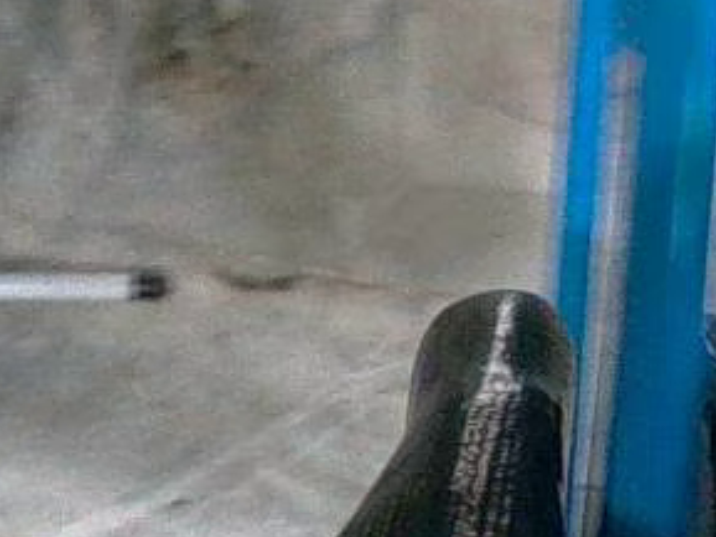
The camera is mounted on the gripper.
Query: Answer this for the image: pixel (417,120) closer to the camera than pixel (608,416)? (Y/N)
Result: N.
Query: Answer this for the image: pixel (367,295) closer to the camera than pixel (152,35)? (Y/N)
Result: Y.
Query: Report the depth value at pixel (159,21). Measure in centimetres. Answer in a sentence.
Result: Pixel (159,21) appears at a camera distance of 114.1 centimeters.
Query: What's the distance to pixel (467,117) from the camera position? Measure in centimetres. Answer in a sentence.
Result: Measured from the camera, pixel (467,117) is 100.3 centimeters away.
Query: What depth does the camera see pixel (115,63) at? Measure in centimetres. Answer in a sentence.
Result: Seen from the camera, pixel (115,63) lies at a depth of 112.1 centimeters.
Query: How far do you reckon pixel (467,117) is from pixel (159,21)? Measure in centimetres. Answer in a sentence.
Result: The vector from pixel (467,117) to pixel (159,21) has a length of 36.3 centimeters.
